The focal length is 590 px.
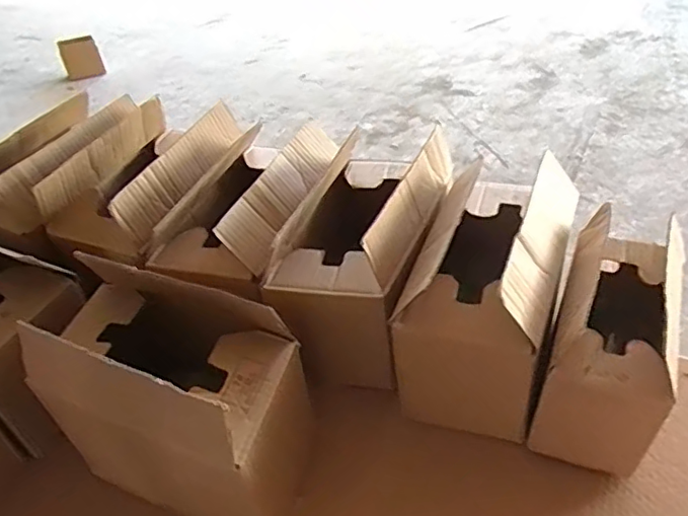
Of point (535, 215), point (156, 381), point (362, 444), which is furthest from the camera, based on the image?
point (362, 444)

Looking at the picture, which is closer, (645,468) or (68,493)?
(645,468)

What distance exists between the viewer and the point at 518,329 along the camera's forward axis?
504 millimetres

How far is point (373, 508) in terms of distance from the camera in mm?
592

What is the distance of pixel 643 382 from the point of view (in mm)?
490

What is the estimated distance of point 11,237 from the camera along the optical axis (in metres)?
0.713

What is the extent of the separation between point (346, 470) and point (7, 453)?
363mm

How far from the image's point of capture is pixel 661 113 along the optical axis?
241.7cm

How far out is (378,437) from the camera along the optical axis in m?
0.635

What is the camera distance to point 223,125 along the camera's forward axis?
0.738 metres

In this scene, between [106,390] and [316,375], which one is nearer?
[106,390]

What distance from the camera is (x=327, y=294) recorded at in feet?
1.942

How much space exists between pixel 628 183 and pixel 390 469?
183.7 centimetres

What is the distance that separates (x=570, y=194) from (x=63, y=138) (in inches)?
23.34

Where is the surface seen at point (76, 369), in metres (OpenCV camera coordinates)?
(-0.223, 0.093, 0.503)

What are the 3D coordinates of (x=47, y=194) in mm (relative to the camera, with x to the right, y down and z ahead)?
(-331, -71, 671)

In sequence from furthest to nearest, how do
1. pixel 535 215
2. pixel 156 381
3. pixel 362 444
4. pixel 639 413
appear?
1. pixel 362 444
2. pixel 535 215
3. pixel 639 413
4. pixel 156 381

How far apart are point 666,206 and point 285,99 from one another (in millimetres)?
1639

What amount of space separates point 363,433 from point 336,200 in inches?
10.36

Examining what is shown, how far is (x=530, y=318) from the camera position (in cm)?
50.4

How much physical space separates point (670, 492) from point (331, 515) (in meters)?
0.326

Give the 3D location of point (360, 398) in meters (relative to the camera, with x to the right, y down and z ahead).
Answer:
(0.018, 0.156, 0.661)
